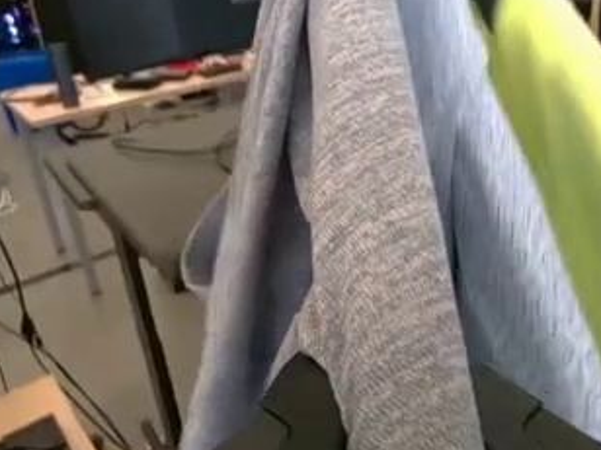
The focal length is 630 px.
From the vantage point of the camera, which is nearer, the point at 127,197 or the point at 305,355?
the point at 305,355

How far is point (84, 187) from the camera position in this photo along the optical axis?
101.6cm

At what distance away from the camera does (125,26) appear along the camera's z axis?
93.7 centimetres

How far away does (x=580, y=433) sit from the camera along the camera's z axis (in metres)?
0.066

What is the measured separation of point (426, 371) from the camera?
0.239 ft

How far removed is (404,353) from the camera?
0.243 feet

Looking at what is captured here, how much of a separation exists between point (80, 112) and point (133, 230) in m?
1.643

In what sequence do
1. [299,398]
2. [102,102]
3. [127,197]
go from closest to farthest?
[299,398]
[127,197]
[102,102]

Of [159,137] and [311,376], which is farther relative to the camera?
[159,137]

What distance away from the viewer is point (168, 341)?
7.632ft

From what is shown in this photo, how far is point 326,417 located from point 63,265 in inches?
119.36

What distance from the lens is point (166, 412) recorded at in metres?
1.289

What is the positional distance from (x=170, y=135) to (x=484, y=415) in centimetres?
115.5

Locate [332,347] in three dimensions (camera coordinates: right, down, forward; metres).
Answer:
(0.004, 0.016, 0.082)

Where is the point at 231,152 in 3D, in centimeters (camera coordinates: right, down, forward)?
(-11.5, -11.9, 106.3)

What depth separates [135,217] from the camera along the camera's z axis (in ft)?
2.870

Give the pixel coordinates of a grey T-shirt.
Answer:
(365, 187)
